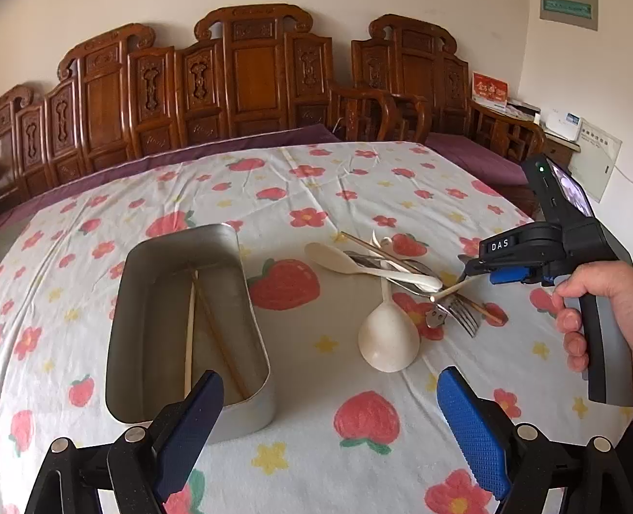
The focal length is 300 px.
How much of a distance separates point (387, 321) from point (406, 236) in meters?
0.18

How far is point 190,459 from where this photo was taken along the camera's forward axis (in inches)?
2.84

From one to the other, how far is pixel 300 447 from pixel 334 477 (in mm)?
33

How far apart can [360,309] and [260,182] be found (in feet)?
1.10

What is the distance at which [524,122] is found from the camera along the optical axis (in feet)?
3.42

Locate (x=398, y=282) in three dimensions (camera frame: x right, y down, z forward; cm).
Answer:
(8.9, 2.7, 31.3)

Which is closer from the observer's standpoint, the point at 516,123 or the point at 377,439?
the point at 377,439

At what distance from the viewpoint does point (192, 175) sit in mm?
567

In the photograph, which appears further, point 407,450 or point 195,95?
point 195,95

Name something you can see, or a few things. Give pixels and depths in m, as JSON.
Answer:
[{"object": "flowered cloth", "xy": [332, 471], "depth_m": 0.166}, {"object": "cream plastic spoon", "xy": [332, 258], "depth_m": 0.336}, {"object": "metal tin", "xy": [180, 321], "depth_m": 0.270}, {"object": "metal fork", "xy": [461, 318], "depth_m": 0.266}]

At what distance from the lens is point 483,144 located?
1.34 m

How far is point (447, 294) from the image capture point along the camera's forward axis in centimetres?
28.7

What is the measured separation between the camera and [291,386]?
221 millimetres

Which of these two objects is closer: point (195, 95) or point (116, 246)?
point (116, 246)

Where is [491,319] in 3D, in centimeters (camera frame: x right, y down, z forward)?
(18.7, 6.3, 27.6)

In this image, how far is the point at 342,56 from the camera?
3.956 ft

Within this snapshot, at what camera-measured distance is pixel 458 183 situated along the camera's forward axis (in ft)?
1.86

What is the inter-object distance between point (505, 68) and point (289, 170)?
72.40 inches
